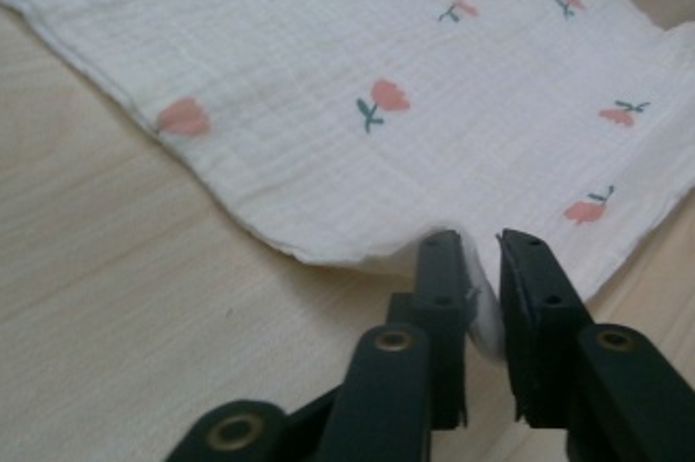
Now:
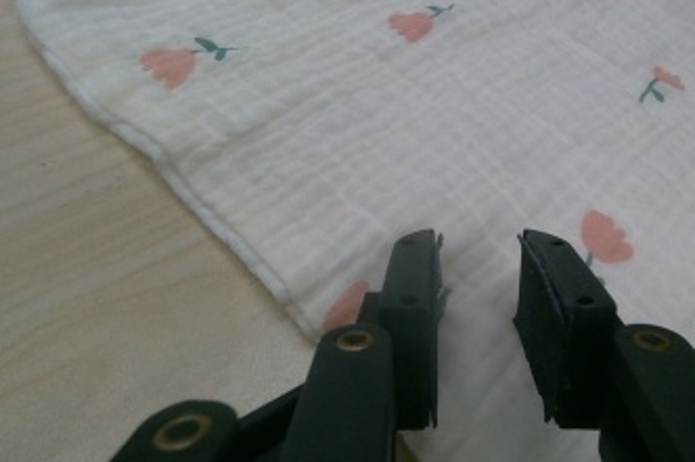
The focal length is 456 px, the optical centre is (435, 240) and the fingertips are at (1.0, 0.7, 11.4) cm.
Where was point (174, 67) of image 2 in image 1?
out of view
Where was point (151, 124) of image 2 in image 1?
out of view
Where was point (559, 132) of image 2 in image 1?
[367, 31]
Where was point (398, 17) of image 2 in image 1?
out of view
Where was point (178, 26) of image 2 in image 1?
out of view
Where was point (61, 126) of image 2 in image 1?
out of view
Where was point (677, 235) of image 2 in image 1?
[445, 98]
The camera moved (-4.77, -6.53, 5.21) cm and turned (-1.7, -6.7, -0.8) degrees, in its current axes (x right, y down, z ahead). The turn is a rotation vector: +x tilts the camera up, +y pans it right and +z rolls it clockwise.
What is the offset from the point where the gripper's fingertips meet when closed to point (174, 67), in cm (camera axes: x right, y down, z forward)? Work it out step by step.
Match in image 1: out of view, so can't triangulate
Depth by eye ≈ 13.8 cm
Right of the camera = (x - centre x) * depth / focal length = (174 - 435) * 13.8 / 456 = -7.9 cm
Down from the camera = (y - centre y) * depth / focal length = (67 - 240) * 13.8 / 456 = -5.2 cm
Offset = (right, down, depth) - fingertips = (-7.9, -5.2, 13.8) - (1.0, 0.7, 11.4) = (-8.9, -5.9, 2.4) cm
Is that point where the fingertips would close? no
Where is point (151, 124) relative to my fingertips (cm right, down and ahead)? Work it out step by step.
Match in image 1: out of view, so can't triangulate
Depth by eye ≈ 12.7 cm
Right of the camera = (x - centre x) * depth / focal length = (151 - 435) * 12.7 / 456 = -7.9 cm
Down from the camera = (y - centre y) * depth / focal length = (124 - 240) * 12.7 / 456 = -3.2 cm
Offset = (right, down, depth) - fingertips = (-7.9, -3.2, 12.7) - (1.0, 0.7, 11.4) = (-8.9, -3.9, 1.3) cm
Is that point where the fingertips would close? no
